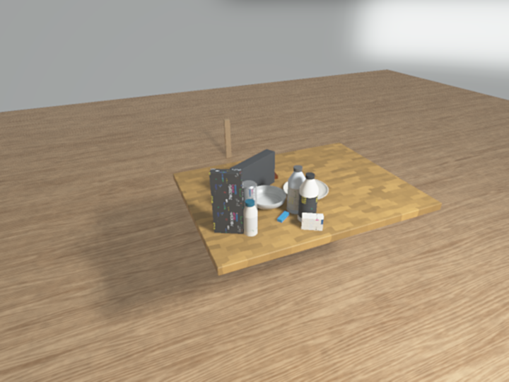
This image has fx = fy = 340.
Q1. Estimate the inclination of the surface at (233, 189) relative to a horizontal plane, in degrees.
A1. 90

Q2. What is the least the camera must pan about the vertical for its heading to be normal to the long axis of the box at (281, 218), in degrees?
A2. 59

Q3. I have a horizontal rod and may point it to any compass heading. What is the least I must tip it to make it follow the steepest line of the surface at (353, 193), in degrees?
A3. 0

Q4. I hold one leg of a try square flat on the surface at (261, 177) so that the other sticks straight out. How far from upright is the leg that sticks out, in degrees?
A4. 90

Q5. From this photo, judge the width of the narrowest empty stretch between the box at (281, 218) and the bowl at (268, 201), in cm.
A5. 2.5

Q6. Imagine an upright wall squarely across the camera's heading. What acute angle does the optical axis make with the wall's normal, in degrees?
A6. 30

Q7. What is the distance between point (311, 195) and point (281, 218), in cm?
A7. 13.4

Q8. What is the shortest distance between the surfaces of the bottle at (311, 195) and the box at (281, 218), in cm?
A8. 3.2

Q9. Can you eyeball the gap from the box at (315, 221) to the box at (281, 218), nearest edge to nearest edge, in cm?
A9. 6.0

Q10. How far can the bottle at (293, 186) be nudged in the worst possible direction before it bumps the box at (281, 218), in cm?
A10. 1.7

